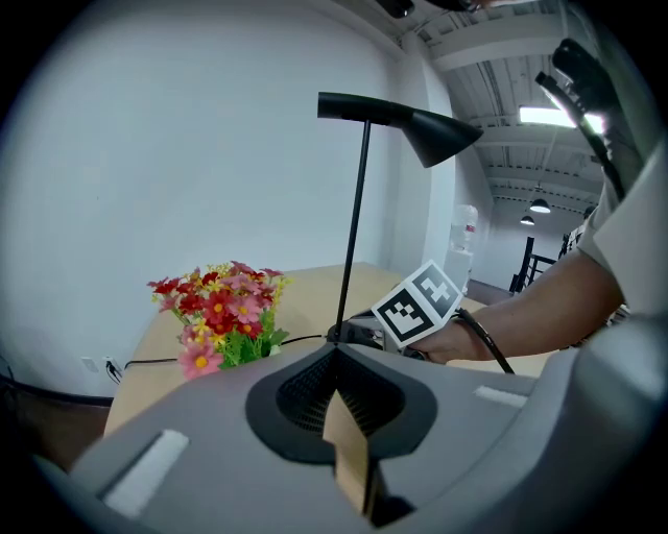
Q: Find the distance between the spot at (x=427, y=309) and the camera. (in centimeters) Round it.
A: Approx. 14cm.
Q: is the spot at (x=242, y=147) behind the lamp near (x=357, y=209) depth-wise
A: Yes.
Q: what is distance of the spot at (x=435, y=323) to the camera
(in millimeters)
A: Approx. 133mm.
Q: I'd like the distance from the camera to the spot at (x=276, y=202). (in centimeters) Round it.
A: Approx. 61cm.
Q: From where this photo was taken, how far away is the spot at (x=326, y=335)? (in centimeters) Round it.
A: Approx. 31cm.
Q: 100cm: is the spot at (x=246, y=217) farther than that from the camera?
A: No.
